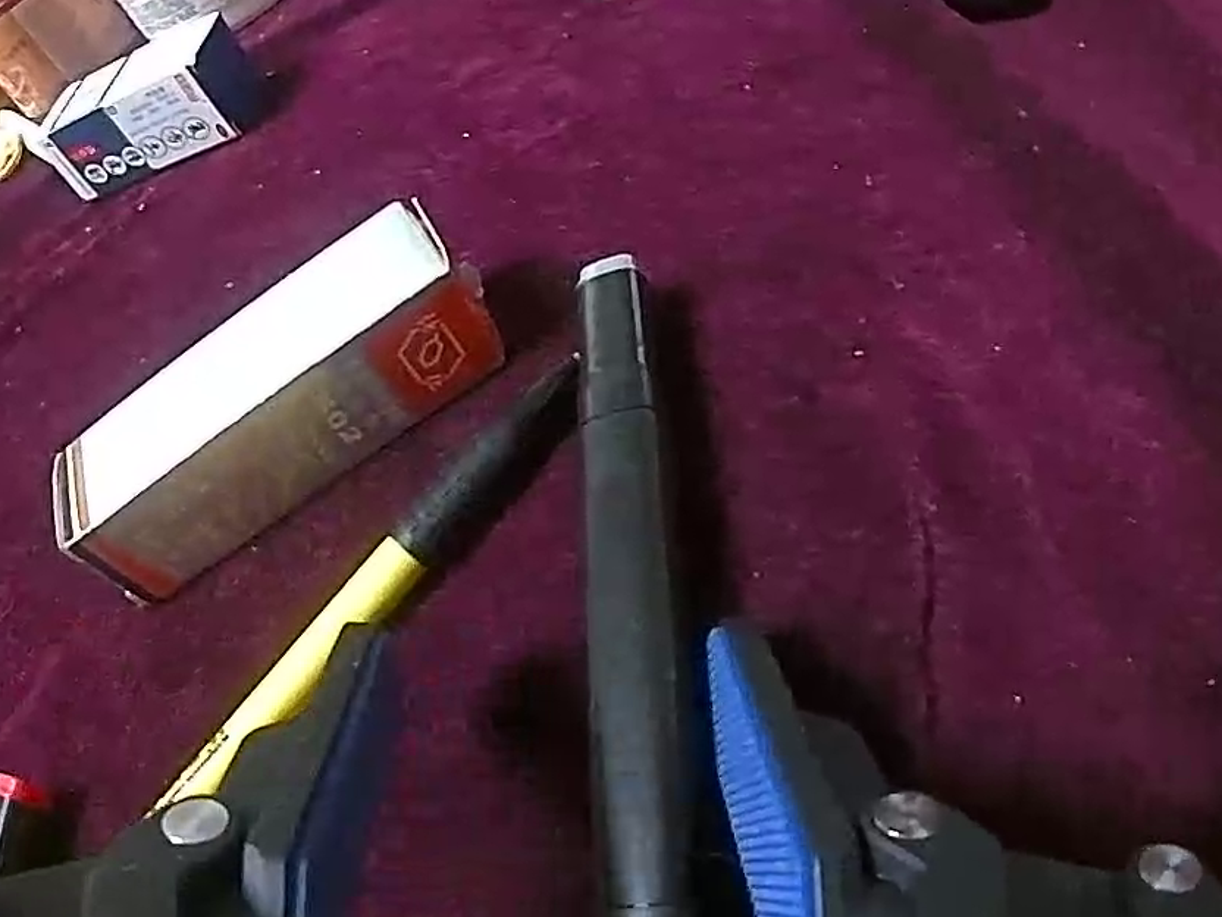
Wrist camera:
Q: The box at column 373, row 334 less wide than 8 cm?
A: Yes
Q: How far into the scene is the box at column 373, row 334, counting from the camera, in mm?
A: It's 159 mm away.
